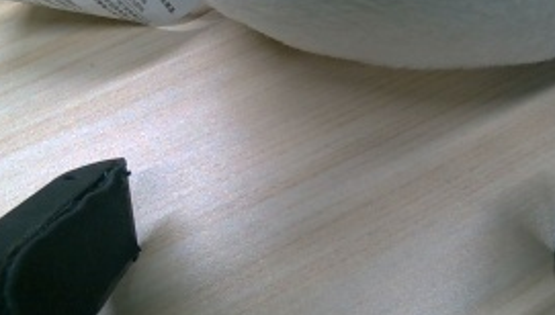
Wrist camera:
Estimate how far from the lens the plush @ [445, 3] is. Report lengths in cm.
approximately 6.2cm
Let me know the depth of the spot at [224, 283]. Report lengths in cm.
approximately 10.2cm
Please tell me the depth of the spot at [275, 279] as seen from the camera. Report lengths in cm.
approximately 10.2cm
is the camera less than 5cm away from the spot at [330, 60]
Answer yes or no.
no
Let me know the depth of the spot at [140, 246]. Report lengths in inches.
approximately 4.2in
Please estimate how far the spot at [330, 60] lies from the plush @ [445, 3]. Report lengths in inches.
approximately 2.5in
